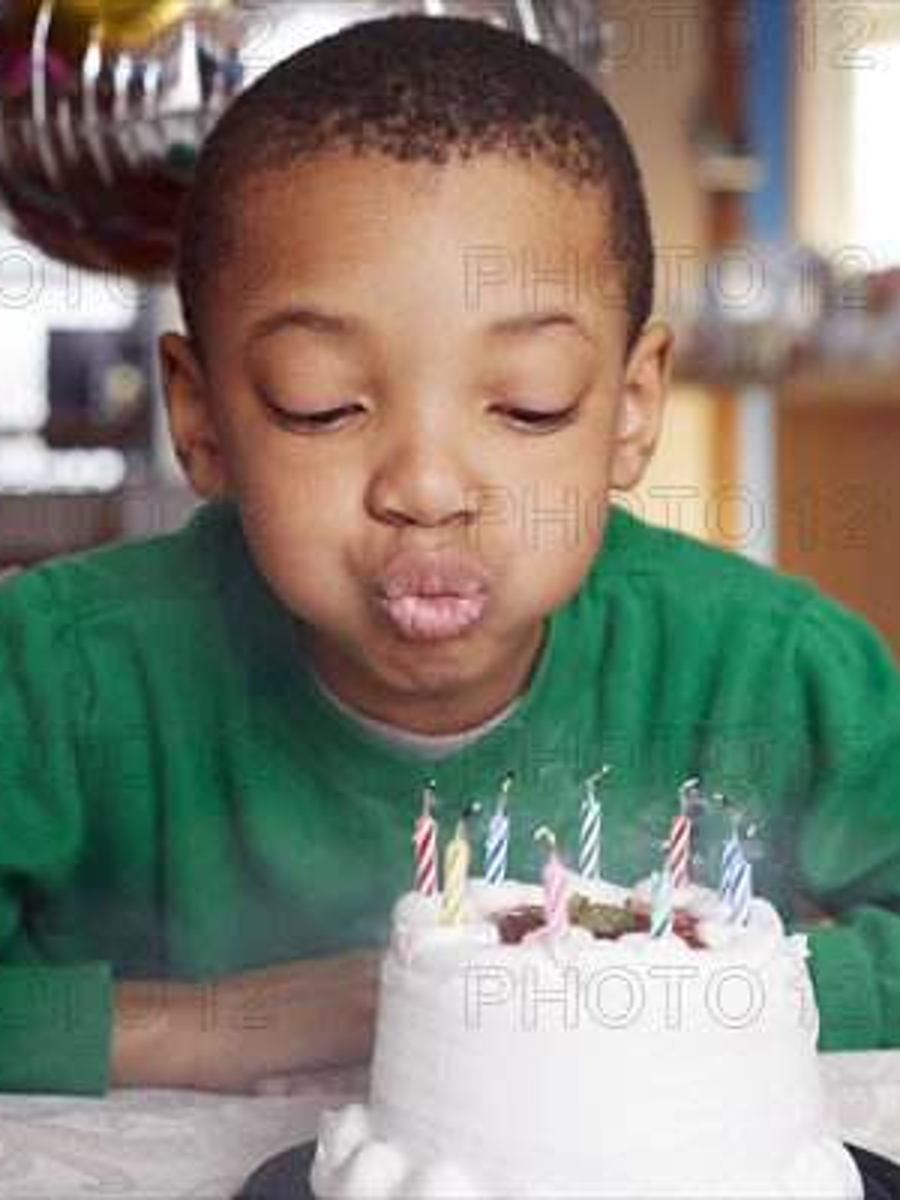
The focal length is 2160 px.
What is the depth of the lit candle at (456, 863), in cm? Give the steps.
Edges: (461, 813), (453, 923)
Actual span ≈ 3.5 cm
Span in pixels = sqrt((461 - 453)^2 + (923 - 813)^2) = 110 px
Depth = focal length * actual span / span in pixels = 2160 * 3.5 / 110 = 68.7 cm
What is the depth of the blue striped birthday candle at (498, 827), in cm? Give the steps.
Edges: (508, 770), (501, 883)
Actual span ≈ 3.9 cm
Span in pixels = sqrt((508 - 501)^2 + (883 - 770)^2) = 113 px
Depth = focal length * actual span / span in pixels = 2160 * 3.9 / 113 = 74.5 cm
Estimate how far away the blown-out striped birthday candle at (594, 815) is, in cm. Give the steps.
Edges: (596, 770), (587, 879)
Actual span ≈ 3.9 cm
Span in pixels = sqrt((596 - 587)^2 + (879 - 770)^2) = 109 px
Depth = focal length * actual span / span in pixels = 2160 * 3.9 / 109 = 77.3 cm
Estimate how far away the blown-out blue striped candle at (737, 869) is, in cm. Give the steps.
Edges: (735, 805), (735, 926)
Actual span ≈ 3.9 cm
Span in pixels = 926 - 805 = 121 px
Depth = focal length * actual span / span in pixels = 2160 * 3.9 / 121 = 69.6 cm
